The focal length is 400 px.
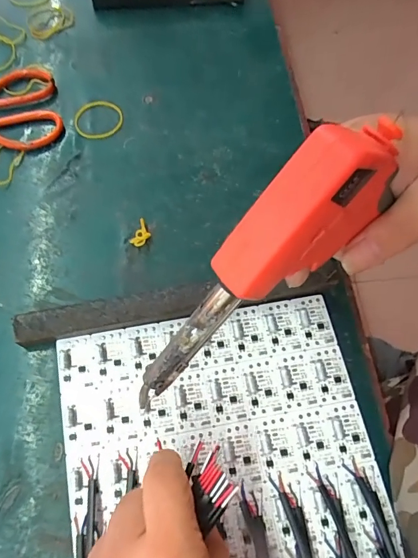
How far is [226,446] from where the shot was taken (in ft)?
0.874

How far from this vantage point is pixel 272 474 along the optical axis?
0.869 feet

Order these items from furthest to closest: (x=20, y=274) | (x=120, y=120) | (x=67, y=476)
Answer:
(x=120, y=120) → (x=20, y=274) → (x=67, y=476)

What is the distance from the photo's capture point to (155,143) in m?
0.368

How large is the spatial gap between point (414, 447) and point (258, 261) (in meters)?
0.175

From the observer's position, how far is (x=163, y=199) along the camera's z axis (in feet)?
1.118

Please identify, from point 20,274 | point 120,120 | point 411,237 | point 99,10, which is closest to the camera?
point 411,237

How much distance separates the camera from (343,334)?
12.13 inches

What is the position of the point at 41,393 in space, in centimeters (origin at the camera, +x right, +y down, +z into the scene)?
(-12.1, 8.2, 27.2)

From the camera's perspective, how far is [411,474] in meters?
0.252

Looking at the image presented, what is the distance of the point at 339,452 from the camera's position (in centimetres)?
27.5

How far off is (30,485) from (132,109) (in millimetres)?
325

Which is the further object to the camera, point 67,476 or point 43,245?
point 43,245

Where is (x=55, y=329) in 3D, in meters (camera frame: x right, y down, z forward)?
(-0.111, 0.037, 0.275)

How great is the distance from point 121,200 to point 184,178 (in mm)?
59

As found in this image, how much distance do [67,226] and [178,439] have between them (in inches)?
7.51

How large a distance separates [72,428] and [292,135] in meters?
0.313

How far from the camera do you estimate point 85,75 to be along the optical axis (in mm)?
395

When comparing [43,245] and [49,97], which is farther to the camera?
[49,97]

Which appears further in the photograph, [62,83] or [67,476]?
[62,83]

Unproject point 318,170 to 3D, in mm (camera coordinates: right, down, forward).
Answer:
(43, -43, 168)

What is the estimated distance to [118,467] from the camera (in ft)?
0.833

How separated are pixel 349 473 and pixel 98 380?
181 mm
